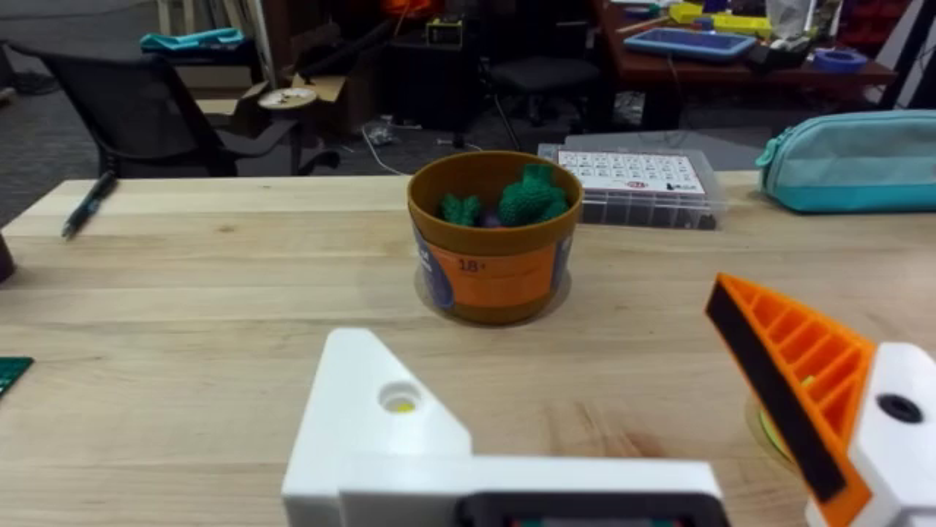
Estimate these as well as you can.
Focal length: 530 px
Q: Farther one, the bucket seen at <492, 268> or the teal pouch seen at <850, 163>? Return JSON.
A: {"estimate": "teal pouch"}
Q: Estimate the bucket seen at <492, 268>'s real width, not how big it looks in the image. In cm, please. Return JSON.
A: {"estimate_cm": 11.8}
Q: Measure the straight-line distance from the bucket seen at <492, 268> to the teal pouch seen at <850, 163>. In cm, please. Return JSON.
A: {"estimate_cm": 43.8}
